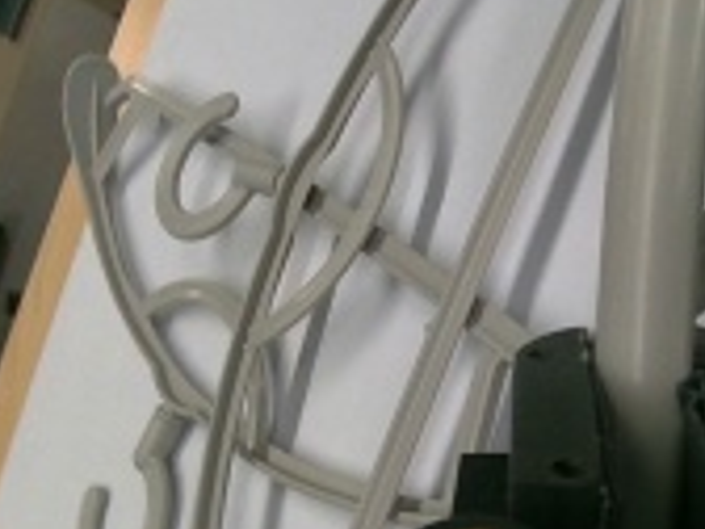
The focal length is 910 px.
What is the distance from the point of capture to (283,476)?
0.320 meters

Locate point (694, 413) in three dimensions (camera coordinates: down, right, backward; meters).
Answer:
(0.015, 0.034, -0.085)

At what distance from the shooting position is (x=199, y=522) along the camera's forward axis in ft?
1.046

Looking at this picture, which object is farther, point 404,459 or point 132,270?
point 132,270

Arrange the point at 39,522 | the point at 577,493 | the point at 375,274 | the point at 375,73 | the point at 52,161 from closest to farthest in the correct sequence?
the point at 577,493 < the point at 375,274 < the point at 375,73 < the point at 39,522 < the point at 52,161

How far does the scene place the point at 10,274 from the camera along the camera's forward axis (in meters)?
2.103

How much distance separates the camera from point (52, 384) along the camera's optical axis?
1.576 ft

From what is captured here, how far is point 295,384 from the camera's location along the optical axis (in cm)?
34.7

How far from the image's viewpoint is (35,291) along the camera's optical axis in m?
0.581

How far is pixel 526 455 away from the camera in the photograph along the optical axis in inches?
3.17

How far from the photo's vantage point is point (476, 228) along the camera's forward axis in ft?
0.902

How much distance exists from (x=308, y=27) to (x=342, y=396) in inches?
7.18

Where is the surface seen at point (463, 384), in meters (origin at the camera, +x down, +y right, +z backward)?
(0.038, 0.036, -0.287)

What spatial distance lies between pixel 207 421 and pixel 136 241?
0.136m

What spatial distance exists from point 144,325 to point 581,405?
34.9 centimetres

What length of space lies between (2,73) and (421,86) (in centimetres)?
136.0

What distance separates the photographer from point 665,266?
91mm

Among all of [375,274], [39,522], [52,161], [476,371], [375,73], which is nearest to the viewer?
[476,371]

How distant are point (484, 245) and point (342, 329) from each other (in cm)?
8.5

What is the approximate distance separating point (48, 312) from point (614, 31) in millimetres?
380

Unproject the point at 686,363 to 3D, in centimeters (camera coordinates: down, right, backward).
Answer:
(1.0, 3.5, -9.1)

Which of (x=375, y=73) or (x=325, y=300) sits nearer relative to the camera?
(x=325, y=300)

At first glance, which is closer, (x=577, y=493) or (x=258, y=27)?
(x=577, y=493)
